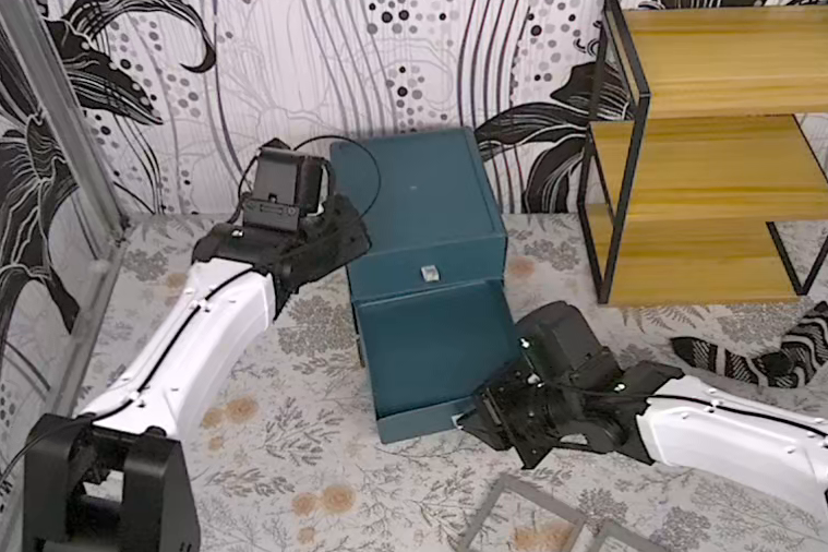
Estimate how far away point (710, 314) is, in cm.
111.3
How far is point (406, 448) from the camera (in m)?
0.98
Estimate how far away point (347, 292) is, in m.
0.93
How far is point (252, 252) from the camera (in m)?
0.65
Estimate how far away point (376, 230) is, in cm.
91.6
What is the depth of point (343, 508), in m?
0.94
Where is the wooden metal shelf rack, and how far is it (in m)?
(729, 151), 1.081 m
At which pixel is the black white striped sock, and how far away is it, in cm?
(827, 326), 107.5 cm
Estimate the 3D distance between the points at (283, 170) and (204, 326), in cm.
17.9
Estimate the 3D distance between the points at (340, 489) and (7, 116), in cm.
61.7
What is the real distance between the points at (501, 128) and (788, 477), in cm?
73.0
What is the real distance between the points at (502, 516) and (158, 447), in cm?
52.4
